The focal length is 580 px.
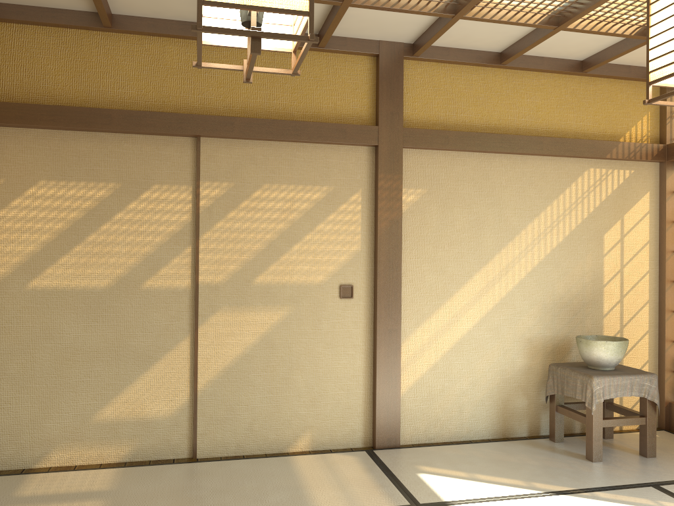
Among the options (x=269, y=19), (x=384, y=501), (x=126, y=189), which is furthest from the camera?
(x=126, y=189)

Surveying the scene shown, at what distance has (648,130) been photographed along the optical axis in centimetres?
490

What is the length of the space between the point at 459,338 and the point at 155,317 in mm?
2257

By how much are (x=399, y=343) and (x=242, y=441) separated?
1.32m

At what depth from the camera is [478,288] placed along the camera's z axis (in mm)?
4540

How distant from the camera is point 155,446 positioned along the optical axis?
158 inches

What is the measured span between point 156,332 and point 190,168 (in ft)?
3.79

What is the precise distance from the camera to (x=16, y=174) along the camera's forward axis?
3820 millimetres

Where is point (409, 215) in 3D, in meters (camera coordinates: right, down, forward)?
(0.55, -0.28, 4.41)

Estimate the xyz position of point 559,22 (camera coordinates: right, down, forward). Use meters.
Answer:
(1.44, -1.49, 3.78)

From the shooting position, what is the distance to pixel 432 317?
4.45 meters

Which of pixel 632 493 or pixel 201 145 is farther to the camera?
pixel 201 145

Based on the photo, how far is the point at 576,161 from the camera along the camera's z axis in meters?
4.75

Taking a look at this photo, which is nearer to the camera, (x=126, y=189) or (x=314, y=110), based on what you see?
(x=126, y=189)

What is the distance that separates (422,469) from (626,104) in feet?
11.1

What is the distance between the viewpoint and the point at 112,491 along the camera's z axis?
3437 mm

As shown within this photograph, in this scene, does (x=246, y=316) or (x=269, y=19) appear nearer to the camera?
(x=269, y=19)

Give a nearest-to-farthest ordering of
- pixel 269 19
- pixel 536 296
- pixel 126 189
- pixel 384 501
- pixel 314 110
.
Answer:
pixel 269 19 → pixel 384 501 → pixel 126 189 → pixel 314 110 → pixel 536 296

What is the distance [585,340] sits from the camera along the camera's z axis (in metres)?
4.23

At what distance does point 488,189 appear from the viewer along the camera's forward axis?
15.0ft

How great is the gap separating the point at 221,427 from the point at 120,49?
2686 millimetres

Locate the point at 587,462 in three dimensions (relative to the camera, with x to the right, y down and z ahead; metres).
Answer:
(1.72, 1.44, 4.01)

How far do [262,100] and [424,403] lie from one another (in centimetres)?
254
